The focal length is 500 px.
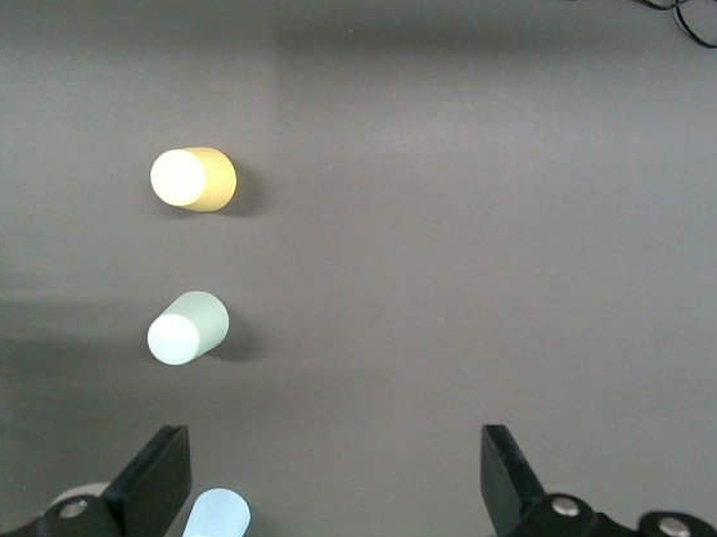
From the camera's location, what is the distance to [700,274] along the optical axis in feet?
1.95

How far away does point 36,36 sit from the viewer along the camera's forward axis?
0.56m

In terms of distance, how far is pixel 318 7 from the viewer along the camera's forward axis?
55.1 centimetres

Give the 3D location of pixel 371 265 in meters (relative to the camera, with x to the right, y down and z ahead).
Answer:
(0.016, -0.004, 0.594)

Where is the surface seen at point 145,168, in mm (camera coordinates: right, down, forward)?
(-248, -116, 578)

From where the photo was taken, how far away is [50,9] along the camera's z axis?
0.55 metres

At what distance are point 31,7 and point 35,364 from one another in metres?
0.42

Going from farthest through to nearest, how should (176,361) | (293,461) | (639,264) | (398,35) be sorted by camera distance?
(293,461) > (639,264) > (398,35) > (176,361)

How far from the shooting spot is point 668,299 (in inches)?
23.59

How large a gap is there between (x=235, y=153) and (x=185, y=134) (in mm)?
62

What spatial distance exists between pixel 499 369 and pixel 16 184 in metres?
0.62

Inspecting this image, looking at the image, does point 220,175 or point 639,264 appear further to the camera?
point 639,264

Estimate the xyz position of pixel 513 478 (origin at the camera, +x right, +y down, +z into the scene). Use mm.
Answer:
(37, 50, 117)

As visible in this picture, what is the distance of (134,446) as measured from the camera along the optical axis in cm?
63.0

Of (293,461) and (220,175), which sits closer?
(220,175)

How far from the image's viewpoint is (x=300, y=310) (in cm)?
60.3

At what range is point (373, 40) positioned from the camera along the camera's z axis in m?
0.56

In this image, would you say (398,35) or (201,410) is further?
(201,410)

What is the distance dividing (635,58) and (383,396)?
0.49 m

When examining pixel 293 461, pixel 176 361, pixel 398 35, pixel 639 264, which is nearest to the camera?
pixel 176 361

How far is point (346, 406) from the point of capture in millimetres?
621

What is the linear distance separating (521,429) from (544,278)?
0.20m

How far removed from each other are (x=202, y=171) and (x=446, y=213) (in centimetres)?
27.6
